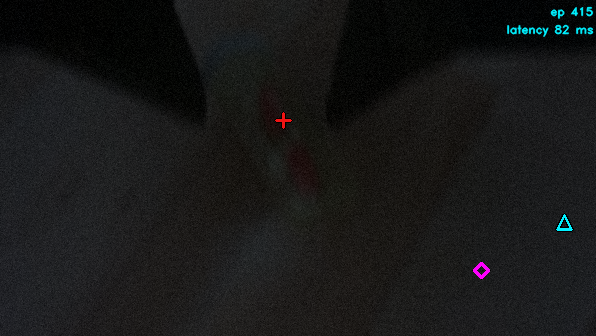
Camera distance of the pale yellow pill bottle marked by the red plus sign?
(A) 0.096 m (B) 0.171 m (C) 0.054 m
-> A
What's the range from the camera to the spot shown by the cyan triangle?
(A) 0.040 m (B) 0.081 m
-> B
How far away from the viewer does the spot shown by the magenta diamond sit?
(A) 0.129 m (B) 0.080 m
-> B
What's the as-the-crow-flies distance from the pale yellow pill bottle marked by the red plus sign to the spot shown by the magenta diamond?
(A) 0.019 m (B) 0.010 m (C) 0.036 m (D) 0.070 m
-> D
